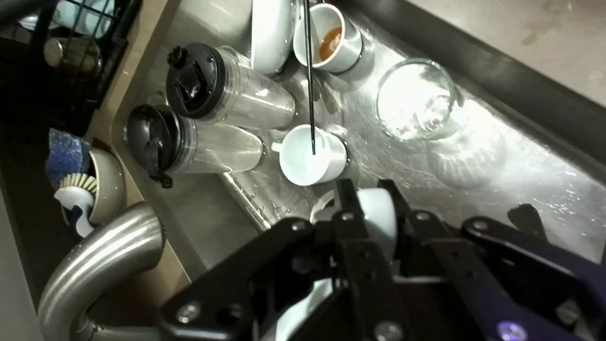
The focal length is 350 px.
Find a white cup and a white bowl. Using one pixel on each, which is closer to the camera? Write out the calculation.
White cup: at (308, 168), depth ≈ 52.6 cm
White bowl: at (280, 15), depth ≈ 47.8 cm
Compare the depths: 47.8 < 52.6
Answer: white bowl
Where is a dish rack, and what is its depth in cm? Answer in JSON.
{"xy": [51, 97], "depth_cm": 60.4}
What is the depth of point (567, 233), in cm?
37.8
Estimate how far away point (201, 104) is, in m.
0.428
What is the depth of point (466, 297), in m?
0.080
